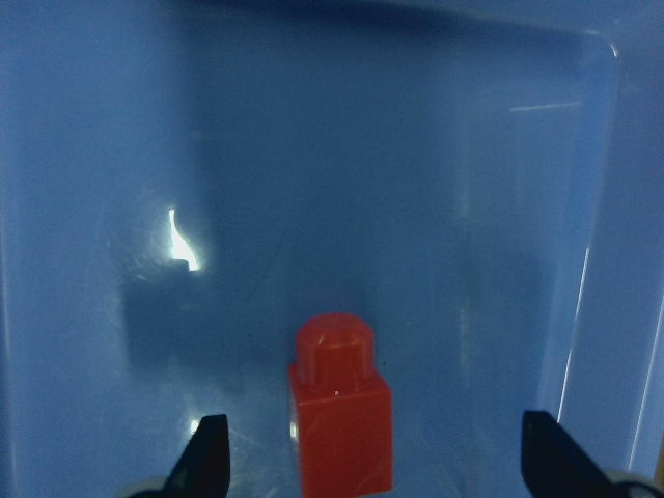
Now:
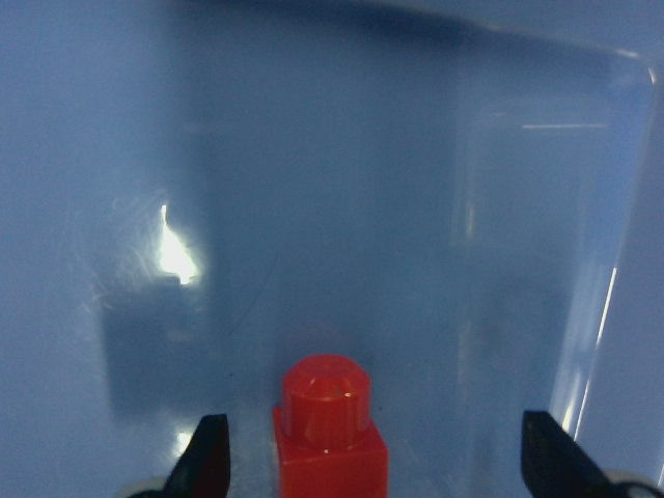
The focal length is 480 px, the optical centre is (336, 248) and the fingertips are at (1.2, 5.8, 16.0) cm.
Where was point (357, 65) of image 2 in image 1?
[352, 59]
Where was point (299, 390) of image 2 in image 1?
[310, 342]
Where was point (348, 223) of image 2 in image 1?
[348, 198]
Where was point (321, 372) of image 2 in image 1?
[329, 327]
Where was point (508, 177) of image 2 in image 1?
[496, 156]
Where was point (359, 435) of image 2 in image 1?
[365, 380]
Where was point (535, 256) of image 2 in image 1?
[521, 226]
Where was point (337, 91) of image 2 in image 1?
[334, 83]
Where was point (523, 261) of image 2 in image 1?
[510, 231]
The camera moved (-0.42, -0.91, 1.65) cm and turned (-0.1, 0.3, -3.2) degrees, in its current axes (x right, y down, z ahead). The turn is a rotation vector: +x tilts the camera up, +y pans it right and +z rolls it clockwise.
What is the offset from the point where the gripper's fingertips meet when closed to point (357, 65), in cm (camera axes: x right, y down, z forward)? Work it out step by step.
Match in image 1: (352, 59)
Lens distortion: small
Without the rotation = (352, 59) rotated by (0.1, -0.3, 3.2) degrees = (360, 59)
Parallax in y = 59 − 65 = -6 px, too small to triangulate
Depth by eye ≈ 14.4 cm
Right of the camera = (x − centre x) × depth / focal length = (357 − 336) × 14.4 / 480 = 0.6 cm
Down from the camera = (y − centre y) × depth / focal length = (65 − 248) × 14.4 / 480 = -5.5 cm
From the fingertips = (right, down, depth) − fingertips = (0.6, -5.5, 14.4) − (1.2, 5.8, 16.0) = (-0.6, -11.3, -1.6) cm
Would closing now pinch that exact spot? no
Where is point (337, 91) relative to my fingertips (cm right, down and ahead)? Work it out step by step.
Match in image 1: (334, 83)
Lens distortion: small
Without the rotation = (334, 83) rotated by (0.1, -0.3, 3.2) degrees = (341, 82)
Parallax in y = 82 − 91 = -9 px, too small to triangulate
Depth by eye ≈ 14.4 cm
Right of the camera = (x − centre x) × depth / focal length = (337 − 336) × 14.4 / 480 = 0.0 cm
Down from the camera = (y − centre y) × depth / focal length = (91 − 248) × 14.4 / 480 = -4.7 cm
From the fingertips = (right, down, depth) − fingertips = (0.0, -4.7, 14.4) − (1.2, 5.8, 16.0) = (-1.2, -10.5, -1.6) cm
Would closing now pinch that exact spot? no
